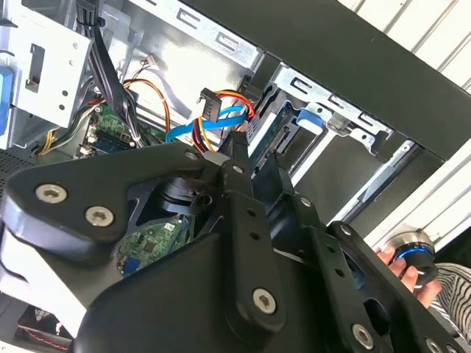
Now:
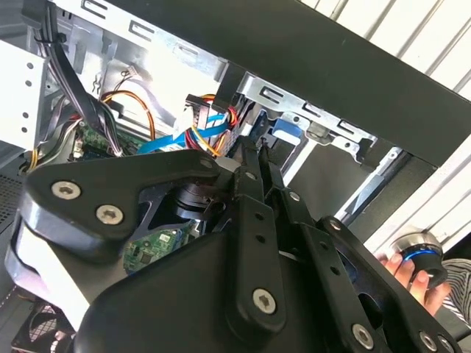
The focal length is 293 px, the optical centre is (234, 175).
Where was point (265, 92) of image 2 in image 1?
[295, 82]
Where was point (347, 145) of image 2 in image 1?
[364, 137]
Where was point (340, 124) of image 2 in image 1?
[361, 116]
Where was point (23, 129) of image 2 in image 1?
[60, 106]
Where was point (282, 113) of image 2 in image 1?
[307, 104]
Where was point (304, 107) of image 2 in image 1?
[329, 99]
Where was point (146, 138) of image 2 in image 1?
[159, 127]
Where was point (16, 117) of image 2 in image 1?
[55, 94]
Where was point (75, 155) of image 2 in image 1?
[89, 140]
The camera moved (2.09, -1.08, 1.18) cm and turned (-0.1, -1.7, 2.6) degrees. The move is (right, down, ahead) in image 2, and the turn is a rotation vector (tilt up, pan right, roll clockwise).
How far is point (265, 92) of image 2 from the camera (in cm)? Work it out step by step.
Same point in image 1: (295, 82)
Lens distortion: small
Corrected for the turn = (295, 82) rotated by (0.1, 1.7, -2.6) degrees = (300, 78)
Disparity in x = 300 - 265 = 35 px
Pixels from centre = 300 - 234 = 66 px
Depth = (focal length * move right - pixels from centre * move ahead) / disparity = (293 * 2.09 - 66 * 1.18) / 35 = (612.37 - 77.88) / 35 = 534.49 / 35 = 15.3 cm
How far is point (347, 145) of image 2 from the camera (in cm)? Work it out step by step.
Same point in image 1: (364, 137)
Lens distortion: small
Corrected for the turn = (364, 137) rotated by (0.1, 1.7, -2.6) degrees = (373, 130)
Disparity in x = 373 - 347 = 26 px
Pixels from centre = 373 - 234 = 139 px
Depth = (focal length * move right - pixels from centre * move ahead) / disparity = (293 * 2.09 - 139 * 1.18) / 26 = (612.37 - 164.02) / 26 = 448.35 / 26 = 17.2 cm
